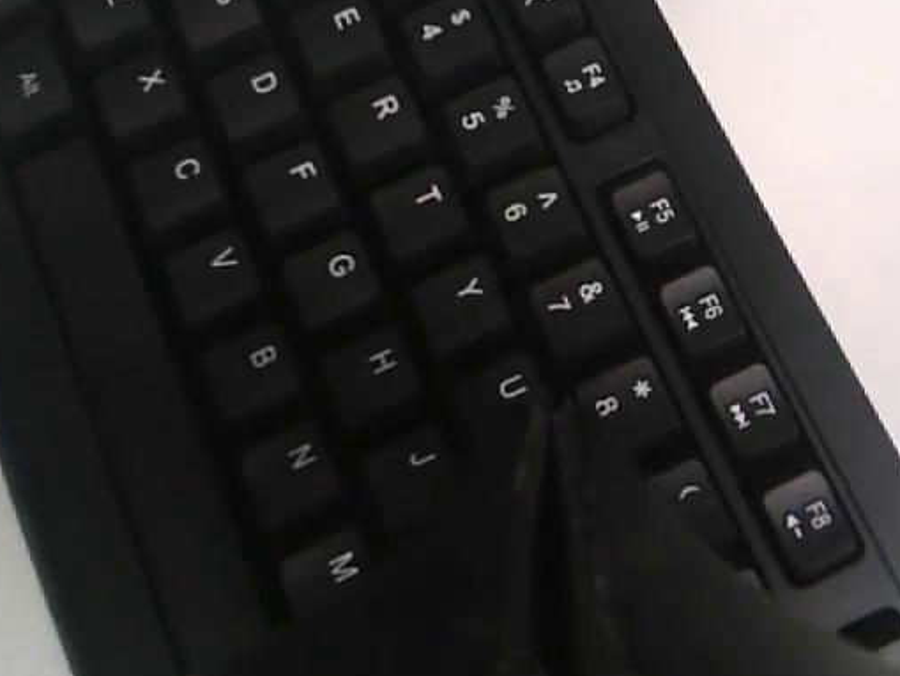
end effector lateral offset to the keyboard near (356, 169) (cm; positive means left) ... +3.4
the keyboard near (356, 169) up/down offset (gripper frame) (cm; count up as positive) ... +3.5
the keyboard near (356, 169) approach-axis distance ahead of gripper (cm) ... 5.6
